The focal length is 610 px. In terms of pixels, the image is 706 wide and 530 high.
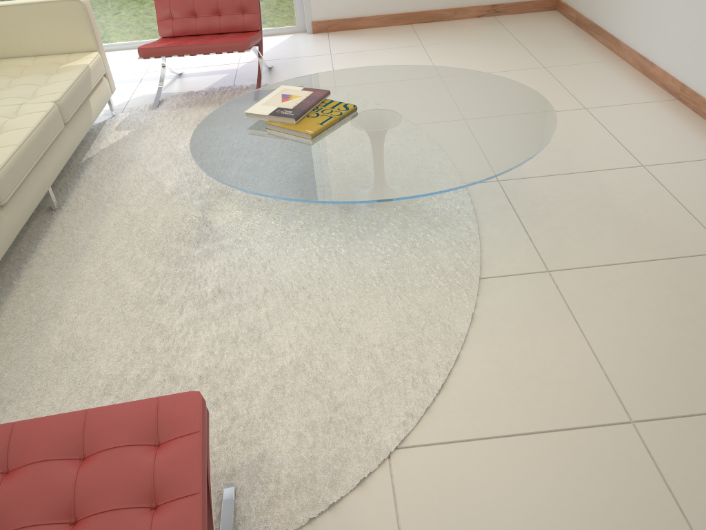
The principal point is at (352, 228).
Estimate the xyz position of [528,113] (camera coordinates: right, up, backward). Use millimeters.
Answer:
(729, 479, -2536)

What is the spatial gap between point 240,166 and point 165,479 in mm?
1303

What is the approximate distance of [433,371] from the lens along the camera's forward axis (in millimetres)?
1934

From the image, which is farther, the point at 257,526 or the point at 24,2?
the point at 24,2

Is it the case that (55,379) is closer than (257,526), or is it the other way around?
(257,526)

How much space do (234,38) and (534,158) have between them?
79.4 inches

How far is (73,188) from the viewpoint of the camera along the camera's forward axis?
3.13m

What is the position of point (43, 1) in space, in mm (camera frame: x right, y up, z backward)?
(-1745, 1285, -3445)

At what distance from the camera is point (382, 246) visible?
2.51 meters

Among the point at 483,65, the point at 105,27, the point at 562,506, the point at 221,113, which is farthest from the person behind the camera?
the point at 105,27

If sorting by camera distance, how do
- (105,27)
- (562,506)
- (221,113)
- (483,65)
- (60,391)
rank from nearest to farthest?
(562,506) < (60,391) < (221,113) < (483,65) < (105,27)

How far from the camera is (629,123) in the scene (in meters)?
3.29

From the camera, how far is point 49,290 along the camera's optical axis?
2426 mm

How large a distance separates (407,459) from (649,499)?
0.62m

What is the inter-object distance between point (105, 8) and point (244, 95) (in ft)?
8.94

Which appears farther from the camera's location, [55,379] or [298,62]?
[298,62]

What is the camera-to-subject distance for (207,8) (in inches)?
160

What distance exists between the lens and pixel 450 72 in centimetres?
300

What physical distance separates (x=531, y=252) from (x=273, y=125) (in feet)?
3.87

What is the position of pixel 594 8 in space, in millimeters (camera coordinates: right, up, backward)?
(1760, 1603, -4446)

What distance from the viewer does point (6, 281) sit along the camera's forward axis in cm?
250

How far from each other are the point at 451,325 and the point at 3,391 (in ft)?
4.92

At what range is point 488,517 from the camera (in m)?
1.53
